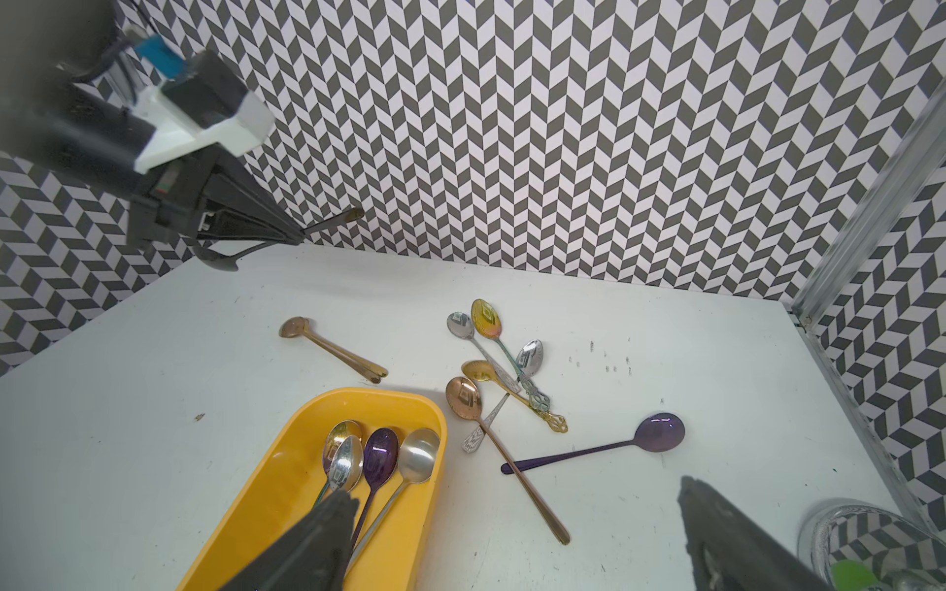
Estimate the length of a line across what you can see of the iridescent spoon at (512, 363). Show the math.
Real size: about 18.7 cm
Edges: (474, 301), (541, 410)
Size in pixels = sqrt((541 - 474)^2 + (410 - 301)^2) = 128 px
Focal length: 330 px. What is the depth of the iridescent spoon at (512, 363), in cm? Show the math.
Distance = focal length * real size / size in pixels = 330 * 18.7 / 128 = 48.2 cm
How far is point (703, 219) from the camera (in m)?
0.50
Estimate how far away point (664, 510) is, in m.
0.34
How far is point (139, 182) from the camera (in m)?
0.23
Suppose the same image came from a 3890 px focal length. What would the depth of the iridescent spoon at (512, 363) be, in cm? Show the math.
Distance = focal length * real size / size in pixels = 3890 * 18.7 / 128 = 568.3 cm
